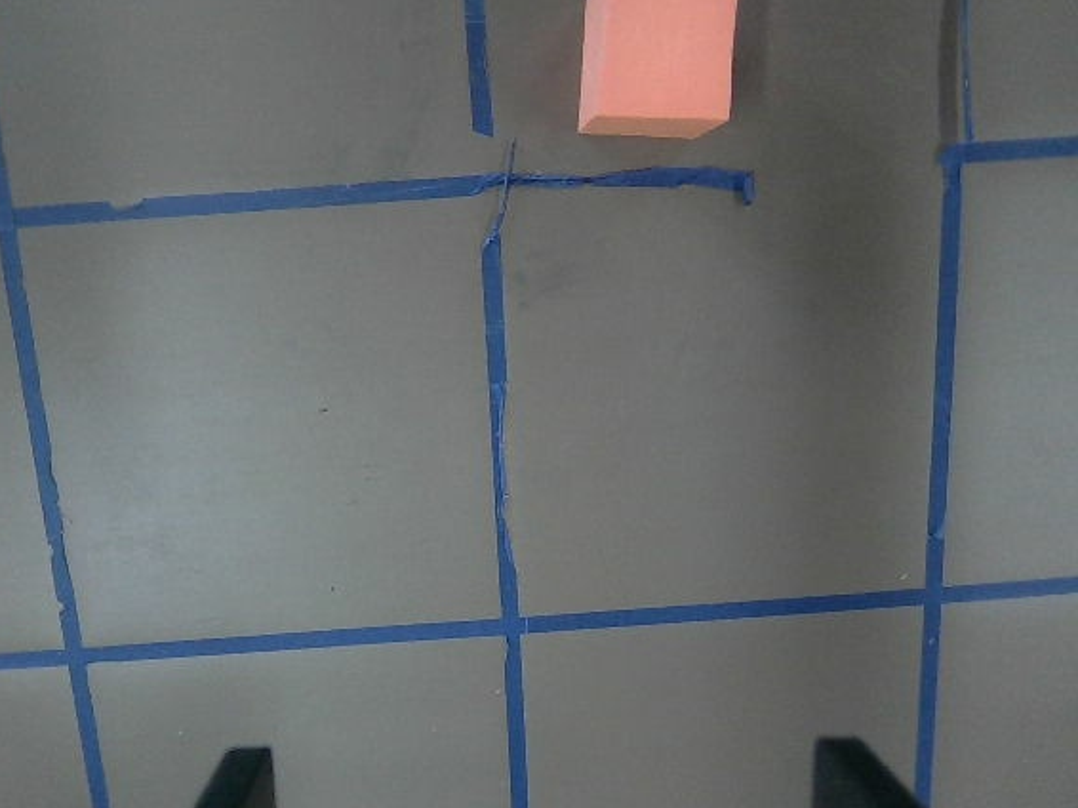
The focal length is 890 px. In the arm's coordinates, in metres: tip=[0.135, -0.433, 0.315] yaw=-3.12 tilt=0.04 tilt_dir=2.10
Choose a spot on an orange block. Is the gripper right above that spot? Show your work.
Orange block: at (656, 40)
Going straight down, the gripper lands at: (487, 468)
Error right in the picture ≈ 0.074 m
Error up in the picture ≈ 0.198 m
Picture right, in the arm's axes = (cos(yaw), sin(yaw)) = (cos(-3.12), sin(-3.12)) = (-1.000, -0.022)
Picture up, in the arm's axes = (-sin(yaw), cos(yaw)) = (0.022, -1.000)
Move = error right * picture right + error up * picture up = 0.074 * (-1.000, -0.022) + 0.198 * (0.022, -1.000) = (-0.070, -0.200) m
New position = tip + move = (0.135, -0.433) + (-0.070, -0.200) = (0.065, -0.633) m
Length of the move = sqrt((-0.070)^2 + (-0.200)^2) = 0.212 m
Lined up (within 0.02 m)? 0.212 >= 0.02, so no
